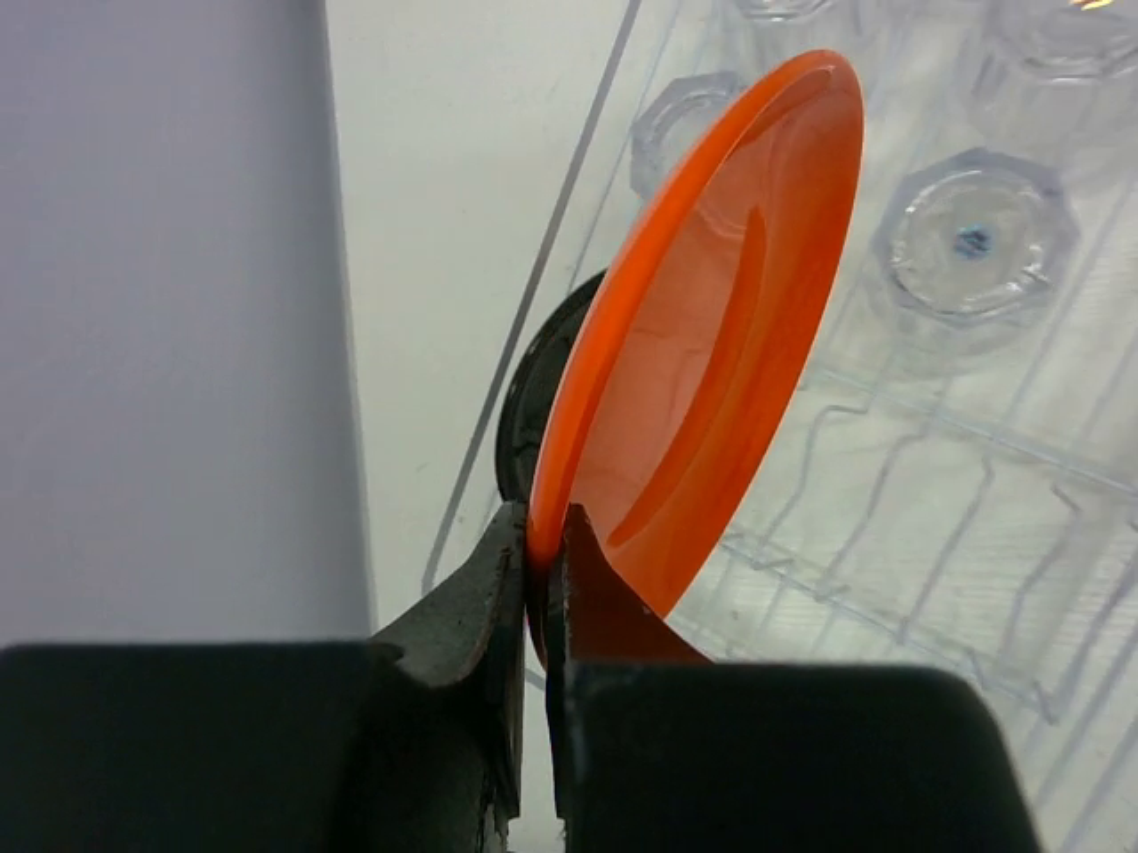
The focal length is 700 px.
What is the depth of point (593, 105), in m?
0.43
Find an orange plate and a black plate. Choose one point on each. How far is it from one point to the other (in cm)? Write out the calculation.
Orange plate: at (701, 324), depth ≈ 19.0 cm
Black plate: at (527, 404), depth ≈ 30.3 cm
Difference across the image ≈ 5.9 cm
Depth difference = 30.3 - 19.0 = 11.3 cm
Total distance = √(difference across the image² + depth difference²) = √(5.9² + 11.3²) = 12.7 cm
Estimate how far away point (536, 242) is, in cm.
45.0
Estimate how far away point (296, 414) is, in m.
0.51
